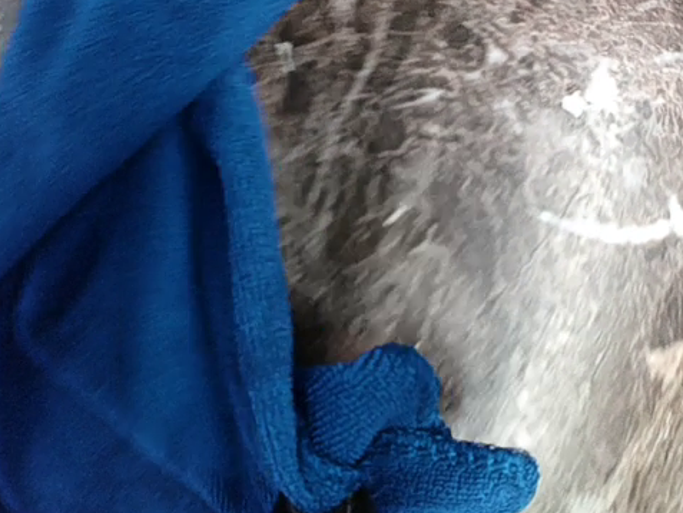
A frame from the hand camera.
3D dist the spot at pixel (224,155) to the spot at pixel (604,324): 0.11 m
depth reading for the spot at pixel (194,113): 0.12 m
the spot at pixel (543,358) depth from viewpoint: 0.12 m
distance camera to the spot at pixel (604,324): 0.12 m
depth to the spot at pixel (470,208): 0.12 m
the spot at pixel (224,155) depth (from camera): 0.11 m
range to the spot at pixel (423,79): 0.12 m
